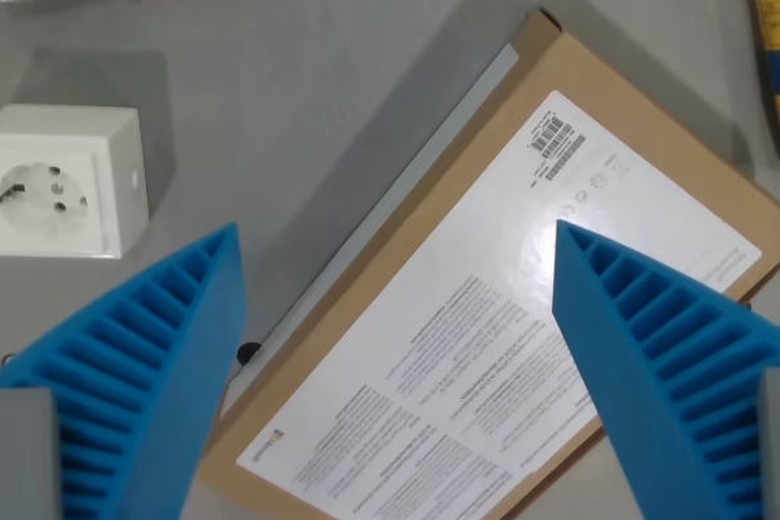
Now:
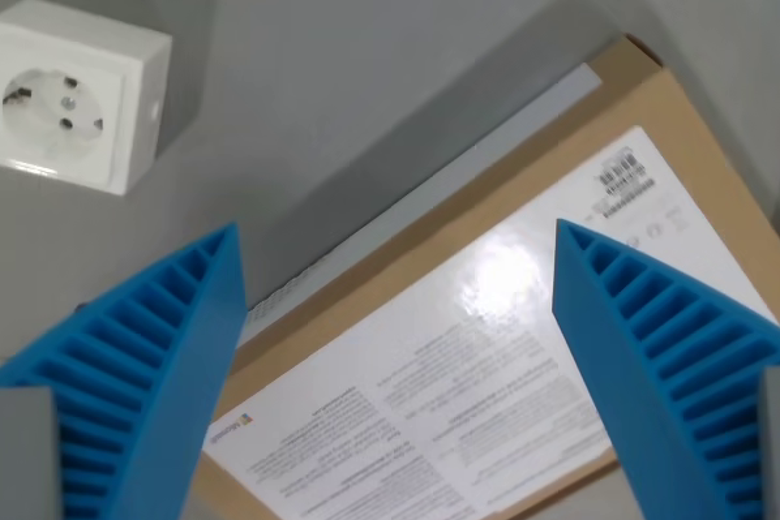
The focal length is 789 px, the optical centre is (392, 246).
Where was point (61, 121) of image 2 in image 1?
[56, 206]
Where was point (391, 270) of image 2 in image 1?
[370, 271]
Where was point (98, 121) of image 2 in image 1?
[82, 199]
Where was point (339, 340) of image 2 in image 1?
[341, 345]
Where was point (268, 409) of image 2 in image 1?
[295, 421]
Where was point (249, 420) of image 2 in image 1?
[281, 434]
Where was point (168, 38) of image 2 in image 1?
[133, 111]
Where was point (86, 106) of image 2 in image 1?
[71, 188]
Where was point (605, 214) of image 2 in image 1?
[548, 176]
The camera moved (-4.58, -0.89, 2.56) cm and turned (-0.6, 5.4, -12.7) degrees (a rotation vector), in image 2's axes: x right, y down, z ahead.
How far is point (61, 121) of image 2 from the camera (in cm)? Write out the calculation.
In image 1: (56, 206)
Lens distortion: small
Corrected for the turn = (56, 206) rotated by (0.6, -5.4, 12.7) degrees = (-16, 111)
Disparity in x = -16 - 61 = -77 px
Pixels from centre = -16 - 392 = -408 px
Depth = (focal length · move right - pixels from centre · move ahead) / disparity = (789 · (-4.58) - (-408) · 2.56) / (-77) = (-3613.62 - (-1044.48)) / (-77) = -2569.14 / (-77) = 33.4 cm
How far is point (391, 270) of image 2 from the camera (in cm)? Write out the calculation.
In image 1: (370, 271)
Lens distortion: small
Corrected for the turn = (370, 271) rotated by (0.6, -5.4, 12.7) degrees = (292, 249)
Disparity in x = 292 - 391 = -99 px
Pixels from centre = 292 - 392 = -100 px
Depth = (focal length · move right - pixels from centre · move ahead) / disparity = (789 · (-4.58) - (-100) · 2.56) / (-99) = (-3613.62 - (-256)) / (-99) = -3357.62 / (-99) = 33.9 cm
